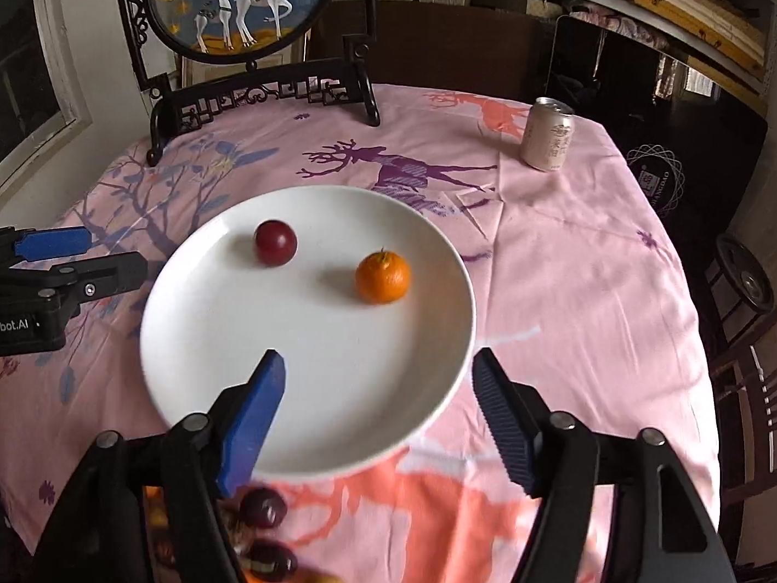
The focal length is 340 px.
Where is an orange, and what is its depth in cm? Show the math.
Pixel: (384, 277)
Opposite edges: (357, 290), (408, 265)
Size in pixels = sqrt((408 - 357)**2 + (290 - 265)**2) = 57 px
Actual size ~ 4.2 cm
Depth = focal length * actual size / size in pixels = 340 * 4.2 / 57 = 25.1 cm
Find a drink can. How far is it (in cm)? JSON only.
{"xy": [548, 134], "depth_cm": 36.3}
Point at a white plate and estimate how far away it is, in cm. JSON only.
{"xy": [372, 374], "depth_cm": 22.5}
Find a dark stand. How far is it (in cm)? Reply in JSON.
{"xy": [338, 79], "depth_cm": 49.0}
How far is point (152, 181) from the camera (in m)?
0.408
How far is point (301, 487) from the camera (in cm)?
17.6
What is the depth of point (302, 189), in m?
0.312
